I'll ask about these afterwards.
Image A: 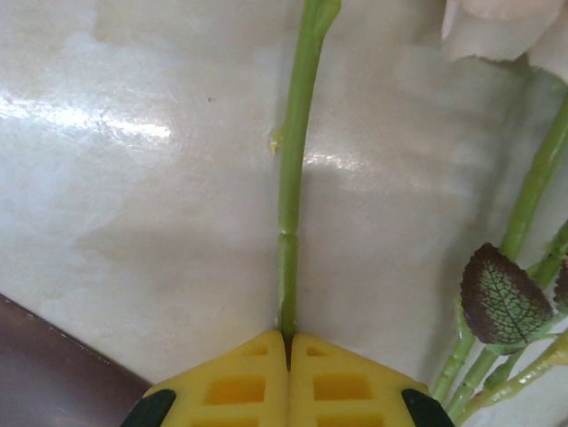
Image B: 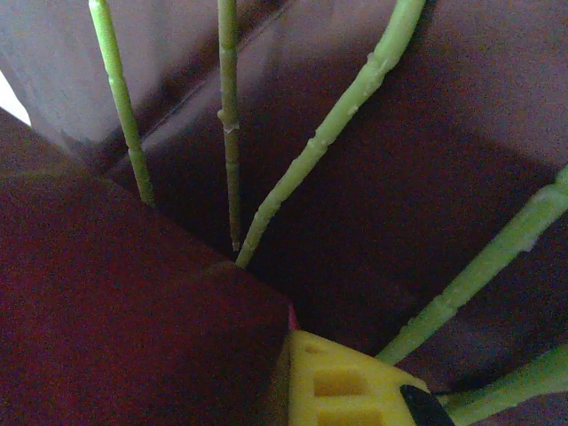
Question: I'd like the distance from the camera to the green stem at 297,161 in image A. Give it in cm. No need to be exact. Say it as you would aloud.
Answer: Eight centimetres.

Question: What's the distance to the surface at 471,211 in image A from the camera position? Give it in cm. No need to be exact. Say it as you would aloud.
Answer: Nine centimetres.

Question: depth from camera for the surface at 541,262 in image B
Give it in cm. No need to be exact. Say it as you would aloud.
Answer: Seven centimetres.

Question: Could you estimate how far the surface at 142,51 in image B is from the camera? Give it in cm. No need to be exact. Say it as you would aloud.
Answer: Thirteen centimetres.

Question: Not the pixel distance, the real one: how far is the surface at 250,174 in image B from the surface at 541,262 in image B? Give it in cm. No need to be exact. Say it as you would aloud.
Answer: Eight centimetres.

